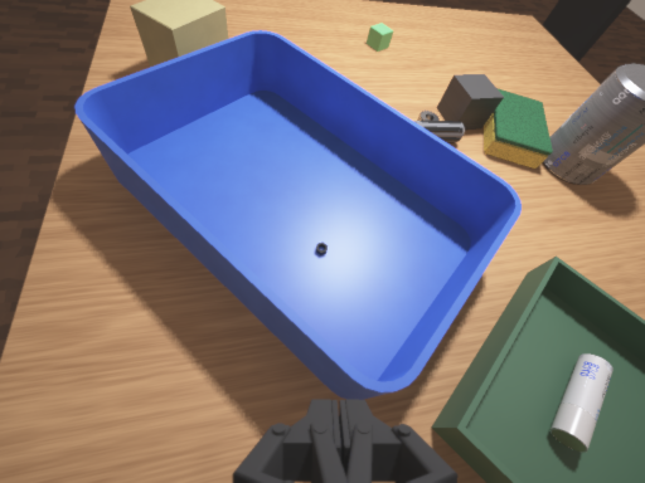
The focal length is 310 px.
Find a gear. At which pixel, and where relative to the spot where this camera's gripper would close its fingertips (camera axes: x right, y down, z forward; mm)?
(427,116), offset (126, -235, 254)

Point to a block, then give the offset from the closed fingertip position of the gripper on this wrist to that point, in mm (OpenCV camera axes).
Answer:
(178, 27), offset (-145, -283, 161)

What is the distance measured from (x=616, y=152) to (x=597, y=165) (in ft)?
0.065

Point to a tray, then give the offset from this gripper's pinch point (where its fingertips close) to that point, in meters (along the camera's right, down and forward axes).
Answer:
[544,383], offset (0.168, 0.035, 0.107)

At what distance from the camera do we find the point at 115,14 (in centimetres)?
41.4

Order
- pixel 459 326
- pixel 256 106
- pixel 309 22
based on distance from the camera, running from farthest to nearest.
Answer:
pixel 309 22 > pixel 256 106 > pixel 459 326

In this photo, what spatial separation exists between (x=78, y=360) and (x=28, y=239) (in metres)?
1.388

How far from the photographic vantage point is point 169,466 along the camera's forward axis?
18.5cm

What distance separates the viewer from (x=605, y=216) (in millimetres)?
354

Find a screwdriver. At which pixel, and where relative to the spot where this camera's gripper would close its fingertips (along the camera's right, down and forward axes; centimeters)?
(444, 130), offset (13.4, -20.5, 22.2)

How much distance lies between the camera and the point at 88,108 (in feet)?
0.783

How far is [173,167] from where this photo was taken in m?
0.294

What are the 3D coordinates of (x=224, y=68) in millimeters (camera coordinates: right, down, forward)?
(-100, -178, 317)

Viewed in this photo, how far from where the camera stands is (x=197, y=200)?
0.280m

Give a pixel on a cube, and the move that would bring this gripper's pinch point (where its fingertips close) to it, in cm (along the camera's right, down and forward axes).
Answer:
(470, 99), offset (16.5, -24.0, 22.2)

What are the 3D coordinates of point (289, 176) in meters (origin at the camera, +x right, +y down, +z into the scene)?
(-0.034, -0.065, 0.310)

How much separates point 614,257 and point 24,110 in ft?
7.322

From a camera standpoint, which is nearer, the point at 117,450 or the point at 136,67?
the point at 117,450

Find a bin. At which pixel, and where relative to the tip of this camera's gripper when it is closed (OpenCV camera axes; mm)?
[301, 188], offset (-27, -129, 171)

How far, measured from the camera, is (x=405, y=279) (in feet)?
0.886

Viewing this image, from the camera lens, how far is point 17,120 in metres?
1.474

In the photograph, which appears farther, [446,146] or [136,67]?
[136,67]

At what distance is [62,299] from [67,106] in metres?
1.888
